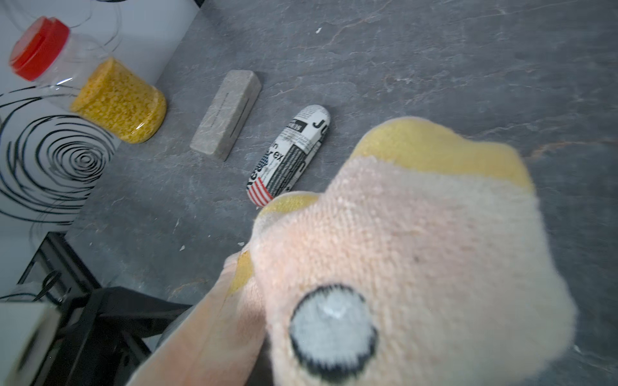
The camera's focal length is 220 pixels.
Point 436,171 has a depth from the camera of 2.5 inches.
Of the two, point 96,97 and point 550,227, the one nearest the camera is point 550,227.
The distance from point 358,47 to point 275,146 is 8.3 inches.
The camera is separated from point 140,124 by 18.5 inches.
The distance between the camera and point 360,100 comes out to 12.6 inches.
